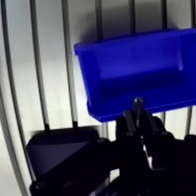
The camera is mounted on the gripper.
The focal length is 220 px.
- What distance is there between point (57,113) and the small grey bolt at (138,102)?
[a] 478 millimetres
[b] 214 millimetres
[c] 320 millimetres
- b
- distance from point (186,66) to point (15,188)?
[a] 1182 millimetres
[b] 688 millimetres
[c] 2030 millimetres
[d] 400 millimetres
- d
- For the small grey bolt at (138,102) and point (52,60), whose distance to the camera is larger?
[a] the small grey bolt at (138,102)
[b] point (52,60)
- b
